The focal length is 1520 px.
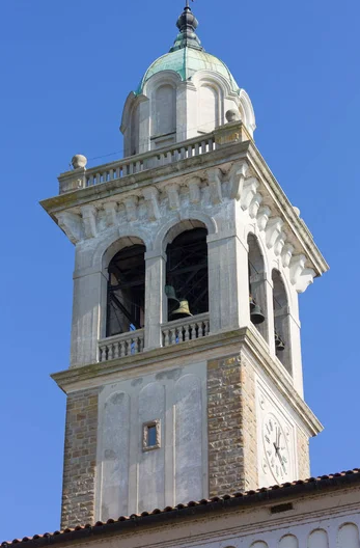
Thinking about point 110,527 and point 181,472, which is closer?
point 110,527

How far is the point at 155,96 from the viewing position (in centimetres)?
4156

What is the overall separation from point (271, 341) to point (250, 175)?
13.5ft

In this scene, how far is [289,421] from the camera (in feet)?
123

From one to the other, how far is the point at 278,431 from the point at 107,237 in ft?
22.0

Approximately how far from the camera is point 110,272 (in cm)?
3891

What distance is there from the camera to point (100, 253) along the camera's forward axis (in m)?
38.5

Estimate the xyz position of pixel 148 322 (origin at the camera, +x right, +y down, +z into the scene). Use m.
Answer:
(-0.74, 1.15, 36.45)

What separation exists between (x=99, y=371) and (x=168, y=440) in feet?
9.17

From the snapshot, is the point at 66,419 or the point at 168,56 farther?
the point at 168,56

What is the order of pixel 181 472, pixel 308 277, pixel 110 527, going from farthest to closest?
pixel 308 277 → pixel 181 472 → pixel 110 527

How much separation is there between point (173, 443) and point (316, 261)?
8.97 m

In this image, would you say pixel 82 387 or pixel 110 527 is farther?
pixel 82 387

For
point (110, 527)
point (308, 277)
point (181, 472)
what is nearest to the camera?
point (110, 527)

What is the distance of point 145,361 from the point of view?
117ft

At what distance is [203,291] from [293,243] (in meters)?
3.25

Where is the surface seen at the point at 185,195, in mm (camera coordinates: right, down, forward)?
(130, -1966, 38234)

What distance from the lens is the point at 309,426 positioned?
38.6m

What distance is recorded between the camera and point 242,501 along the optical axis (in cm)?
2362

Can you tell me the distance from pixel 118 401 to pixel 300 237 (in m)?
7.60

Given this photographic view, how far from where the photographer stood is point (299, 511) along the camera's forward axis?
23.4 m

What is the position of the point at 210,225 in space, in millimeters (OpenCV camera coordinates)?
(737, -1182, 37332)

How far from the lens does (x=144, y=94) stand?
136 feet
